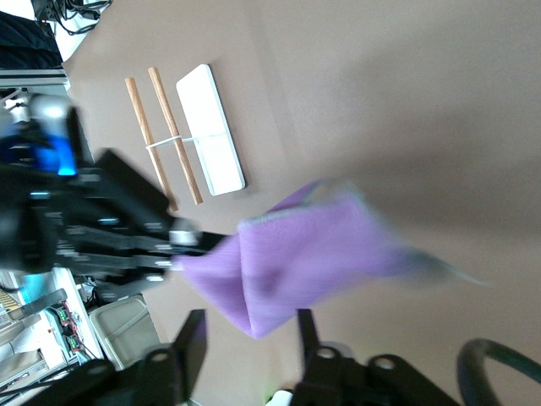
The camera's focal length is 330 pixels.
1. Do you know how far the fingertips are from the towel @ (322, 243)? Answer in cm. Reply in plain English.
About 8.4 cm from the towel @ (322, 243).
